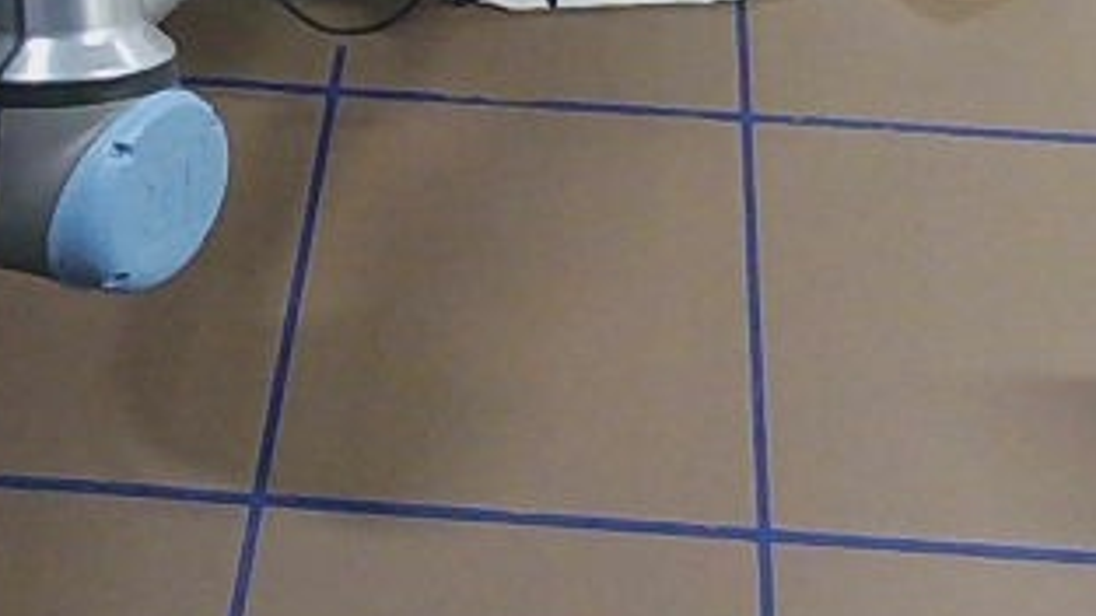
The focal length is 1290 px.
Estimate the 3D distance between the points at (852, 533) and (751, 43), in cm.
49.1
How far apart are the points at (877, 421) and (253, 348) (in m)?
0.522
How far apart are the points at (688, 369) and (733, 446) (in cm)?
7.4
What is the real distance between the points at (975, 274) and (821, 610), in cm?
33.9
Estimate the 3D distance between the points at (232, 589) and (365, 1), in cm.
59.1
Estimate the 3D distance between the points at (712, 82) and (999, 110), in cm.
27.5
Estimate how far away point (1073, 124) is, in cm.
123.1
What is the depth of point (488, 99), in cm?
124.9
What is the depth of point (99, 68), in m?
0.681
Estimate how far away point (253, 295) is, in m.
1.125
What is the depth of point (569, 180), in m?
1.195
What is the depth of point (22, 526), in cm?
100.8
